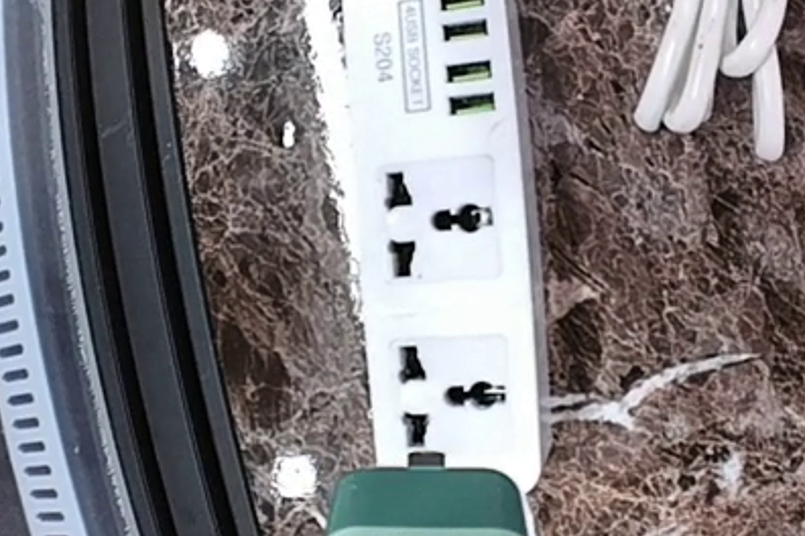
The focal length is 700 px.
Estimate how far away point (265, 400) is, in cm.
24.2
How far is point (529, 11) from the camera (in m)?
0.213
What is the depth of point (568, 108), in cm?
21.2
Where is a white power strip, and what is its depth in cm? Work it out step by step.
Pixel: (446, 226)
Opposite edges: (355, 234), (535, 218)
Apparent size = √((535 − 355)² + (234 − 218)²) = 181 px
Real size ≈ 5.1 cm
Depth = focal length × real size ÷ apparent size = 700 × 5.1 ÷ 181 = 19.7 cm
